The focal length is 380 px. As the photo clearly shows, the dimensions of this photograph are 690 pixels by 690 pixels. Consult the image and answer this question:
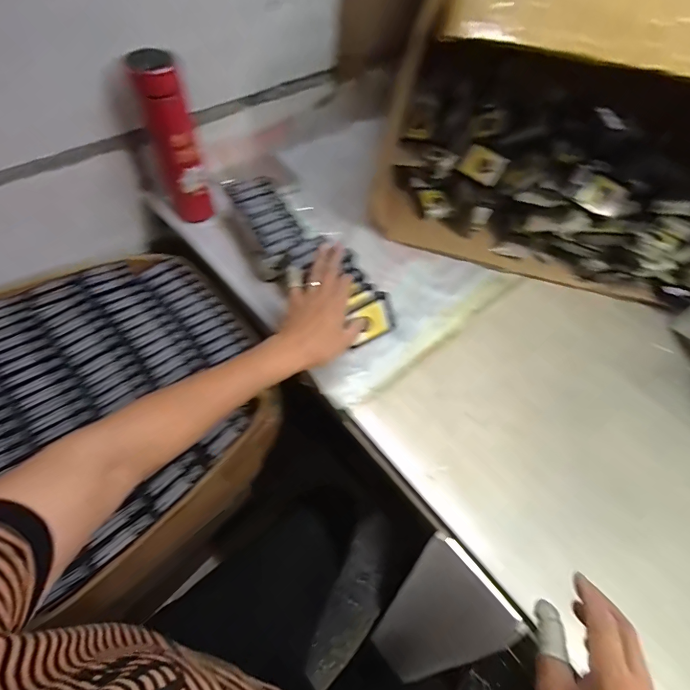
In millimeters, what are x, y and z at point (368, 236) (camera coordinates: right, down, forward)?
(41, -187, 658)

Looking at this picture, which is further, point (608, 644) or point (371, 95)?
point (371, 95)

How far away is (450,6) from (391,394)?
1.473 ft

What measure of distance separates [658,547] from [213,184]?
0.77 m

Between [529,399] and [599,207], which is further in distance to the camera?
[599,207]

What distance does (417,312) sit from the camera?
0.59 meters

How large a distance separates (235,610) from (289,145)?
941mm

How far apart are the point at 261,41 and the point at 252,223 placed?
320mm

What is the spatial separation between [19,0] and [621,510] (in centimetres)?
98.4

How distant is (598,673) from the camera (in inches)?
9.85

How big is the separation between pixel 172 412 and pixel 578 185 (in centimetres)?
67.5

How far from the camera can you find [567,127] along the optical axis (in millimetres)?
655

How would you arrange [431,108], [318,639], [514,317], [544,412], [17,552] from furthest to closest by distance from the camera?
[318,639], [431,108], [514,317], [544,412], [17,552]

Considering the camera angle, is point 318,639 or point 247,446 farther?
point 318,639

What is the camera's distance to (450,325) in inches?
23.00

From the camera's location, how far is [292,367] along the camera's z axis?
0.43 metres

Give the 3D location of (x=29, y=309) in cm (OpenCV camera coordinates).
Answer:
(-45.0, -5.1, 54.6)

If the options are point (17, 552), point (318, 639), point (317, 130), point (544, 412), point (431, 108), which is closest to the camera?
point (17, 552)

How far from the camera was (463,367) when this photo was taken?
21.24 inches

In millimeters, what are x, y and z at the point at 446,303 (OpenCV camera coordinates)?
(160, -66, 606)

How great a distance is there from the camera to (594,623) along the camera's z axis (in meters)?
0.27

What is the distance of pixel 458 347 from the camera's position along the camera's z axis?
56.0 cm

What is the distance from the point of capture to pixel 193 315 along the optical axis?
584 mm
